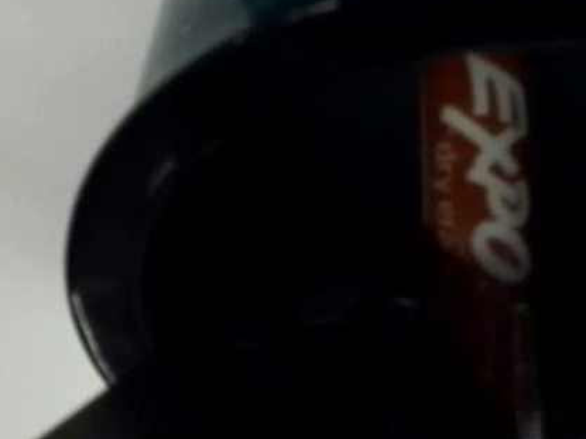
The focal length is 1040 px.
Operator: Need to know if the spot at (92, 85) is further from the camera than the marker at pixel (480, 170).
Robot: Yes
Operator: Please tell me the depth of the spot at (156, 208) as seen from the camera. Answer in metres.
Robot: 0.119 m
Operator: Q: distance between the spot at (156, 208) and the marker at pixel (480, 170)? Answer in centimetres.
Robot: 4.3 cm
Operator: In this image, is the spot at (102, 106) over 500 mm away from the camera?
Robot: No
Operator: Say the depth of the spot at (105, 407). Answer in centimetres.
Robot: 10.8 cm
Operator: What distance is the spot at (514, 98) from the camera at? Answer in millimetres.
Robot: 136 mm
